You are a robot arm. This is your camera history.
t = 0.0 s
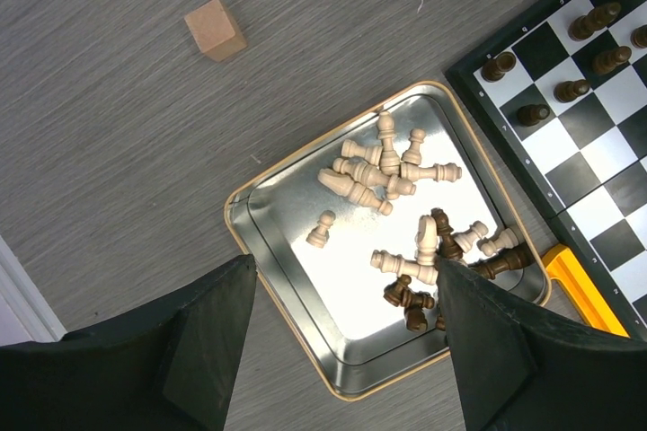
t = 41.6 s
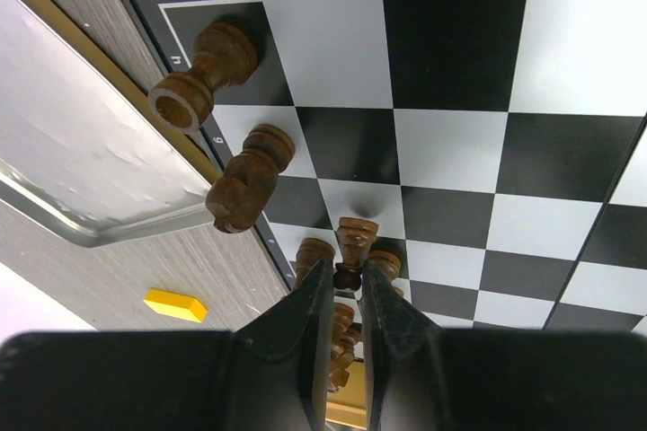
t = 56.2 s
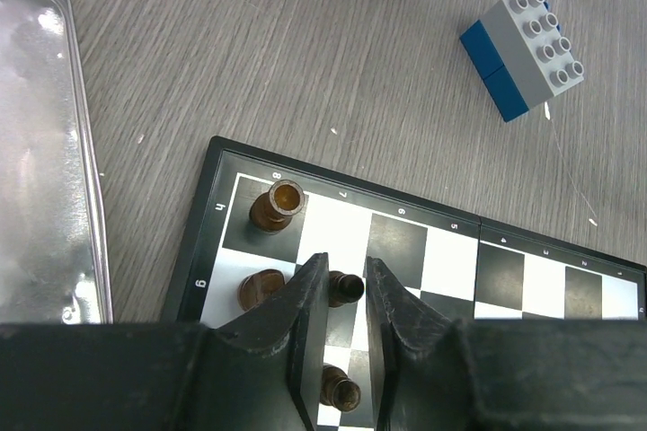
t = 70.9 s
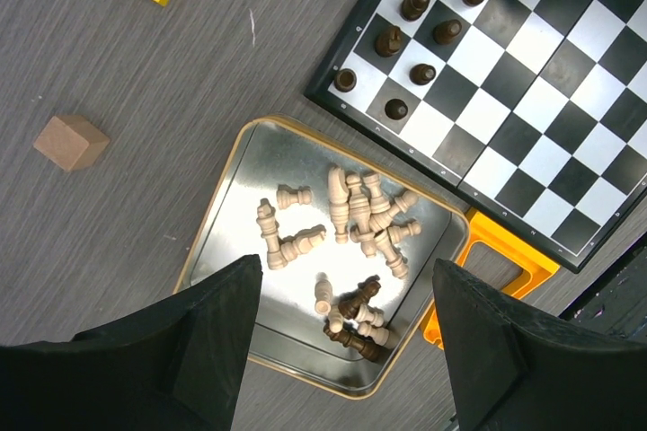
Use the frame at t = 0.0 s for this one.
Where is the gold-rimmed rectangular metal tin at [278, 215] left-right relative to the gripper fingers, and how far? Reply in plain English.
Around 0.060 m to the left.
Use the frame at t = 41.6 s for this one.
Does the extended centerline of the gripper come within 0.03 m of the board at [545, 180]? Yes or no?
no
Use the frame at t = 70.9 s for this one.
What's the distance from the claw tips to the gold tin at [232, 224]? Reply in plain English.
Looks like 0.208 m.
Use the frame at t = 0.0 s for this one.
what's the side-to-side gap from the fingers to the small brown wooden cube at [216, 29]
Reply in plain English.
Best guess: 0.098 m to the left.
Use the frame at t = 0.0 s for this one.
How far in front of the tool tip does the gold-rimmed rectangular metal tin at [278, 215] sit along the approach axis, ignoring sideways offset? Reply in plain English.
0.133 m along the approach axis.
